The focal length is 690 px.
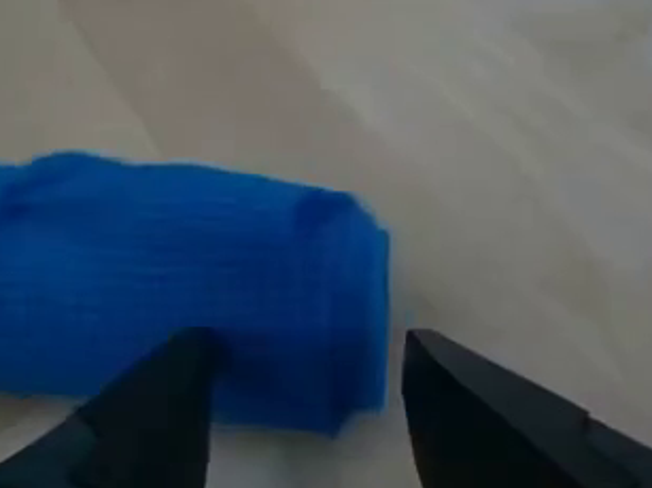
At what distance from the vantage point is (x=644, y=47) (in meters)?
0.168

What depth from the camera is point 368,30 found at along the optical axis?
0.182m

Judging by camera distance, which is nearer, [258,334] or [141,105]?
[258,334]

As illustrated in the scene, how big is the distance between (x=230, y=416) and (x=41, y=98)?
0.383 ft

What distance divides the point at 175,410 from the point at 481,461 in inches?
1.36

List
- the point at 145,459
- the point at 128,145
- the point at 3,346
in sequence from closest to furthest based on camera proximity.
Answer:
the point at 145,459
the point at 3,346
the point at 128,145

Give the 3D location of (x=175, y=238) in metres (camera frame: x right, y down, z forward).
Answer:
(-0.026, -0.001, 0.115)

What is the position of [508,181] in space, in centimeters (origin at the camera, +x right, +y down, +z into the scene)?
(4.0, -1.4, 15.8)

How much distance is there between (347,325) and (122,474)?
0.189 ft

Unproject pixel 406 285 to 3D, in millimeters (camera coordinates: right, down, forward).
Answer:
(17, 9, 150)

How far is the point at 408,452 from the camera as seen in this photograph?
13.6 centimetres

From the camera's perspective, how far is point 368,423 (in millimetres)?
139

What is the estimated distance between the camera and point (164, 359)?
8.8 cm

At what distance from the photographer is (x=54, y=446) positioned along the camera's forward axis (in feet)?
0.208

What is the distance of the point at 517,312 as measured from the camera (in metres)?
0.145

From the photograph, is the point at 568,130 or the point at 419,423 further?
the point at 568,130

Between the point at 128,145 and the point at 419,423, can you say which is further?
the point at 128,145

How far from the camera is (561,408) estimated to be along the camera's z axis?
0.262ft

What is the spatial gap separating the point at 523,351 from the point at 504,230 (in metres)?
0.027

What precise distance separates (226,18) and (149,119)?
0.124 feet

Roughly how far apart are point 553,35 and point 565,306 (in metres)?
0.070

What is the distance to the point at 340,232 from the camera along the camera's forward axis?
0.114m

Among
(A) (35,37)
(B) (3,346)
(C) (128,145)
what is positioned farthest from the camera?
(A) (35,37)
